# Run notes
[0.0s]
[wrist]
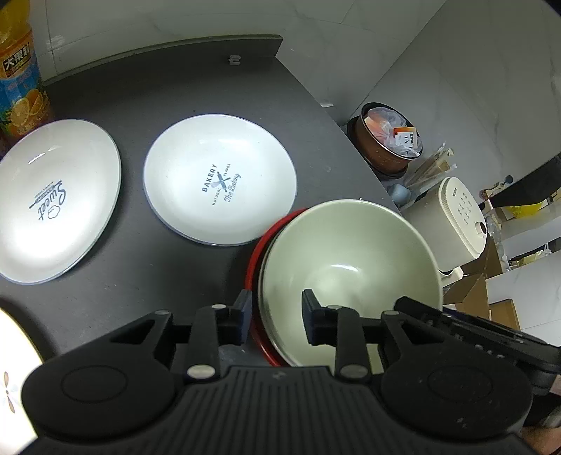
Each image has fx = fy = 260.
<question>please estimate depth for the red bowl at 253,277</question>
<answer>Along the camera's viewing axis, the red bowl at 253,277 is 19.1 centimeters out.</answer>
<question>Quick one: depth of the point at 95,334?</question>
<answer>From the lens, the point at 95,334 is about 19.7 centimeters away.</answer>
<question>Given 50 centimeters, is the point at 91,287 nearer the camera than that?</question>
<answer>Yes</answer>
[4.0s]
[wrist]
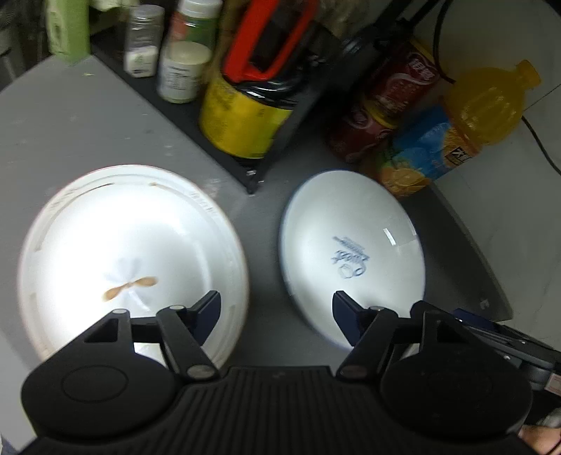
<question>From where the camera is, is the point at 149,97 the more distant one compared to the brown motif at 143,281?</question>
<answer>Yes</answer>
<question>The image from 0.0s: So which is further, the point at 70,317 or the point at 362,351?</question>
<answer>Of the point at 70,317 and the point at 362,351, the one with the larger depth is the point at 70,317.</answer>
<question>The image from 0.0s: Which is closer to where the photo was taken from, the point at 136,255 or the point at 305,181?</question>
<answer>Of the point at 136,255 and the point at 305,181, nearest the camera position is the point at 136,255.</answer>
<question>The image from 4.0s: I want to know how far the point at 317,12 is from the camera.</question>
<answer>The point at 317,12 appears at a camera distance of 13.1 centimeters.</answer>
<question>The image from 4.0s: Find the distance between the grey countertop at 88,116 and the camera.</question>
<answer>The photo places the grey countertop at 88,116 at a depth of 22.8 centimeters.</answer>
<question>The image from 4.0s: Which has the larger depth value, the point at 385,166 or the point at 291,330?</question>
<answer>Depth comparison of the point at 385,166 and the point at 291,330: the farther is the point at 385,166.</answer>
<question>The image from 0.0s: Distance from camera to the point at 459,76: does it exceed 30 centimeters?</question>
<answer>Yes</answer>
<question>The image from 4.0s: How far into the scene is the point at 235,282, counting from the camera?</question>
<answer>The point at 235,282 has a depth from the camera of 21.1 centimeters.</answer>
